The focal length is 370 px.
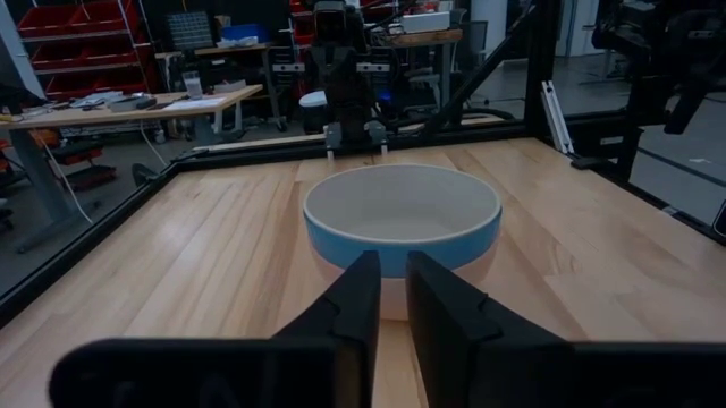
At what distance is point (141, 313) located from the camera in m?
0.360

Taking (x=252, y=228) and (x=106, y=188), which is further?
(x=106, y=188)

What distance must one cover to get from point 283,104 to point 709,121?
12.294ft

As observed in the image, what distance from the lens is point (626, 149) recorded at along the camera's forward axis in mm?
731

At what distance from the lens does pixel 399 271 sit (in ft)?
0.839

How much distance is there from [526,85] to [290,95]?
3.361 meters

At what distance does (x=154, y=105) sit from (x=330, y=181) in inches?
85.18

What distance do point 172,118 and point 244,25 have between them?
246.9cm

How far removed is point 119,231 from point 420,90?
2371 millimetres

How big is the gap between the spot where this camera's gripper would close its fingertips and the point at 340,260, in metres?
0.167

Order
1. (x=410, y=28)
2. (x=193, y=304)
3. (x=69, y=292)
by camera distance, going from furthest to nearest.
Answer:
(x=410, y=28) > (x=69, y=292) > (x=193, y=304)

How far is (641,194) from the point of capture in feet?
1.562

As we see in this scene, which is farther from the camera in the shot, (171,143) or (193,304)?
(171,143)

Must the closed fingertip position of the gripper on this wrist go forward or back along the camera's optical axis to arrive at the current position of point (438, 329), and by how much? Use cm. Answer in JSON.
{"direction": "back", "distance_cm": 3.5}

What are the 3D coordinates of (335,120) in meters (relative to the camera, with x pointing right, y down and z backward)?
(-0.060, -0.172, -0.732)

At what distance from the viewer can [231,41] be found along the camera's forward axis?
3756mm

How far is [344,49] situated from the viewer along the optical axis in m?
0.520

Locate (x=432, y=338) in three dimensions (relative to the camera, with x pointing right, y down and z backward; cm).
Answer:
(1.4, 2.8, -7.9)

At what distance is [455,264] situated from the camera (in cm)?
26.4

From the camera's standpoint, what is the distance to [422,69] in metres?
2.609

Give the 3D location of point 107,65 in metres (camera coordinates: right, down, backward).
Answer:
(-2.847, -1.568, -4.002)

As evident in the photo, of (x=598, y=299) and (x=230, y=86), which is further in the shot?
(x=230, y=86)

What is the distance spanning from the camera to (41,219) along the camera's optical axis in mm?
2654

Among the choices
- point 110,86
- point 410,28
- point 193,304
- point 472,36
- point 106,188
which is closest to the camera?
point 193,304

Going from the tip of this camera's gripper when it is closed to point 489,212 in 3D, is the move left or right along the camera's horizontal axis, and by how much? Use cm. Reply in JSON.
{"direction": "right", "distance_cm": 9.3}

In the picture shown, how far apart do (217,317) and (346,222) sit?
152mm

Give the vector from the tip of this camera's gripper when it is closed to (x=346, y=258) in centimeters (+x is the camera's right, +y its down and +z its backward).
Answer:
(-2.4, 1.9, -15.9)
